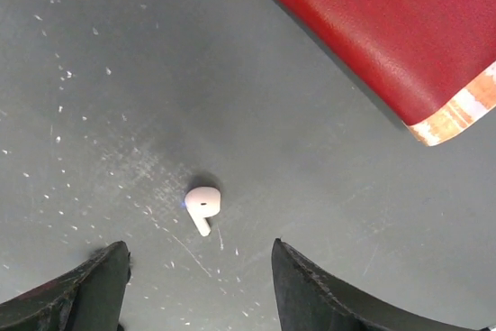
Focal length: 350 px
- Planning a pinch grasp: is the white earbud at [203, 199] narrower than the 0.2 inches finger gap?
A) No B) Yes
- A)
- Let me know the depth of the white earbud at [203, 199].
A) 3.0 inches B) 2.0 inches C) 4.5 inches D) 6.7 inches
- D)
